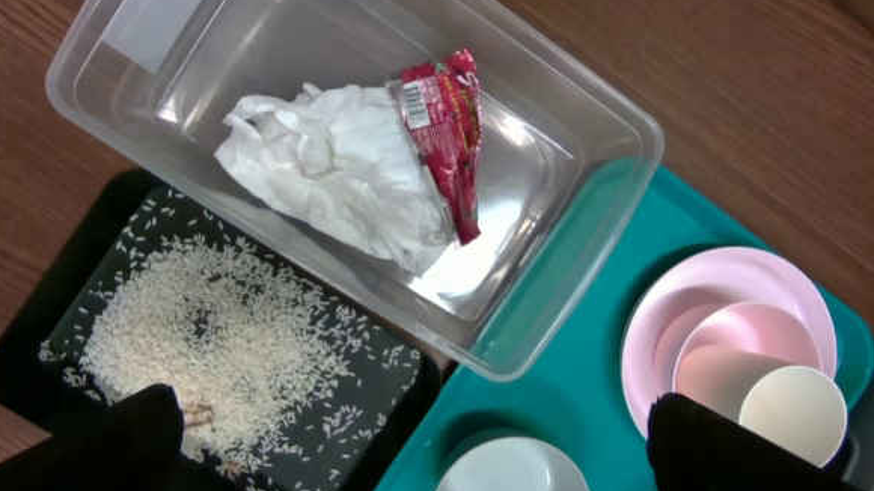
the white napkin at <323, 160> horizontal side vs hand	Left.
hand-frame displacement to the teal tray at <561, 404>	Right by 118mm; down by 226mm; forward by 231mm.
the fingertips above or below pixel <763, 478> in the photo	Above.
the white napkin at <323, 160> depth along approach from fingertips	259mm.
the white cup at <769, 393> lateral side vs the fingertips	Right.
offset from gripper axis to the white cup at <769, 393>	Right by 230mm; down by 158mm.
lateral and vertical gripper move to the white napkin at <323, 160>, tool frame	Left by 66mm; down by 28mm.
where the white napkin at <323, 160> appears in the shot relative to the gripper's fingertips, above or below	Above.
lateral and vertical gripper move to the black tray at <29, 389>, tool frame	Left by 286mm; down by 183mm.
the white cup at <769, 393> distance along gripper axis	170mm.
